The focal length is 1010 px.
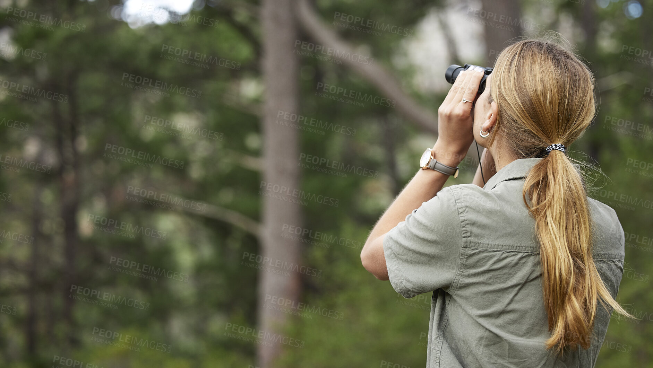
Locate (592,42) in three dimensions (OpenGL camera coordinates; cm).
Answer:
(359, 191, -1362)

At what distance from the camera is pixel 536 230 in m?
2.17

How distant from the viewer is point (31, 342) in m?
21.1

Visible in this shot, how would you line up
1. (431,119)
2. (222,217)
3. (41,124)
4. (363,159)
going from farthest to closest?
(363,159) → (41,124) → (222,217) → (431,119)

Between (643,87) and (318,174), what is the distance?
22.0 feet

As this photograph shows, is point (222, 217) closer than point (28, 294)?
Yes

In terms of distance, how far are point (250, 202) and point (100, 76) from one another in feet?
11.8

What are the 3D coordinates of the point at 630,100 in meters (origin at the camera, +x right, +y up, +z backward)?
(3.81, 1.05, -12.65)

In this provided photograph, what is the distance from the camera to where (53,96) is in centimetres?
1880

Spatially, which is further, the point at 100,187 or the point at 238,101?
the point at 100,187

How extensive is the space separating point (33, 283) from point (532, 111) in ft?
61.3

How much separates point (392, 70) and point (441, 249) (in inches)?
748

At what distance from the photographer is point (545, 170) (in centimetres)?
230

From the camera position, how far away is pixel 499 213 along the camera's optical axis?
2.18 metres

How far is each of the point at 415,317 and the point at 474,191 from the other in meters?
9.32

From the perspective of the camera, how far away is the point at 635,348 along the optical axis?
8859mm

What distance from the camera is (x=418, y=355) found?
36.1 feet

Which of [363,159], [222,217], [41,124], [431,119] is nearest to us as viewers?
[431,119]

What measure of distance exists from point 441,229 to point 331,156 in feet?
63.2

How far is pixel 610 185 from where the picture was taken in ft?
33.5

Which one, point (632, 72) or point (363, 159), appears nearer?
point (632, 72)

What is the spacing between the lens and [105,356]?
1392 cm

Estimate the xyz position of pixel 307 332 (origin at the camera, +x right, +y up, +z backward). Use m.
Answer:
(-0.23, -1.84, -12.55)
